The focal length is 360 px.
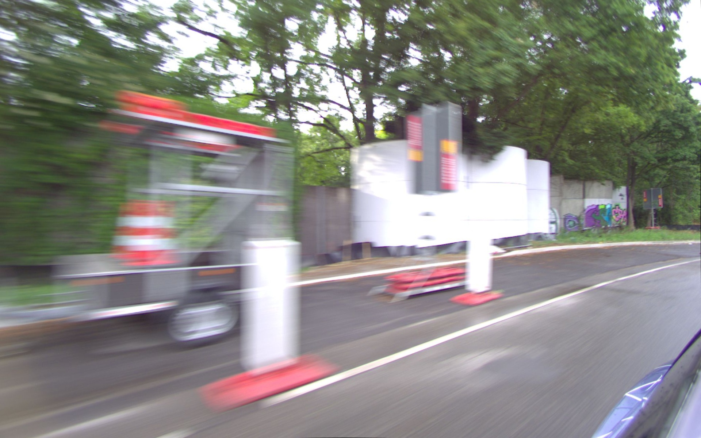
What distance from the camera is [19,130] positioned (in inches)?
304

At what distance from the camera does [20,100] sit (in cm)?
766

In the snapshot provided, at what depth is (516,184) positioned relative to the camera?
1569cm

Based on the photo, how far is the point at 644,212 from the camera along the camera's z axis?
122 feet

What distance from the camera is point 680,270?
9814mm

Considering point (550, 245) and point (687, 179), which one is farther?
point (687, 179)

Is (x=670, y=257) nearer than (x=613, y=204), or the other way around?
(x=670, y=257)

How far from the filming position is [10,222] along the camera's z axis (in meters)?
7.65

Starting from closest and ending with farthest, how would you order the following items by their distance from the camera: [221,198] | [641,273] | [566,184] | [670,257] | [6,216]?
[221,198]
[6,216]
[641,273]
[670,257]
[566,184]

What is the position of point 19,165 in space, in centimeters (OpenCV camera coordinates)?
(-694, -101, 771)

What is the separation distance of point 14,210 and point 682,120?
35.2m

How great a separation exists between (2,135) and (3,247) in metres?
2.38

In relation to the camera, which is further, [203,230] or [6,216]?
[6,216]

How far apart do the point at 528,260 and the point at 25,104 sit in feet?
44.2

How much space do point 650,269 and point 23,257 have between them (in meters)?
15.8

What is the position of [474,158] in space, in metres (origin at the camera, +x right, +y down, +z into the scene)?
(5.30, -2.24, 14.97)

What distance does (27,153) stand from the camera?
308 inches

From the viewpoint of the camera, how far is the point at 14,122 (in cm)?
779

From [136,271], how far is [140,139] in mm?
2109

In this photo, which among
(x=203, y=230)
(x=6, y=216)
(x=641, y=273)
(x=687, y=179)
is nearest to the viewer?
(x=203, y=230)

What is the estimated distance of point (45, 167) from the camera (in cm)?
811

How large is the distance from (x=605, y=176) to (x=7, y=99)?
1514 inches

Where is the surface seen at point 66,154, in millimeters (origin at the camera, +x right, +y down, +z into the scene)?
(-6178, -1293, 8022)
